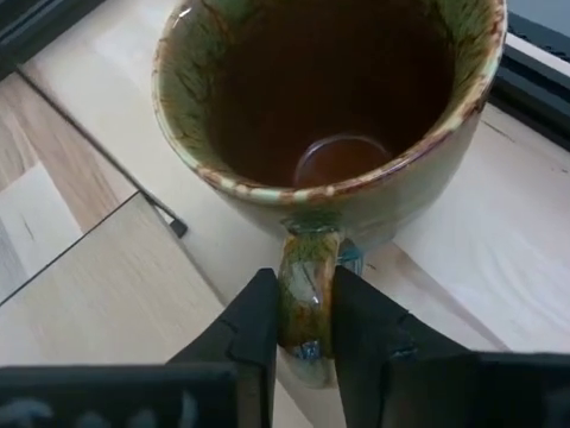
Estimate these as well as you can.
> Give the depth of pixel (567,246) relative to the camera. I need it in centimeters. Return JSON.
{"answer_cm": 18.5}
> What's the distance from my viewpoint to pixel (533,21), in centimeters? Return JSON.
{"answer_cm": 23.1}
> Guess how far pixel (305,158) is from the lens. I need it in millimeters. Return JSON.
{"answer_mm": 209}
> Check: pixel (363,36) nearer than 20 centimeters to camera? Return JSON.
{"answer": true}
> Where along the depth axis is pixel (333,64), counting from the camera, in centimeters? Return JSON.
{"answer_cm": 17.7}
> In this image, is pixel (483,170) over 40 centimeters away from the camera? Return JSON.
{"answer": false}
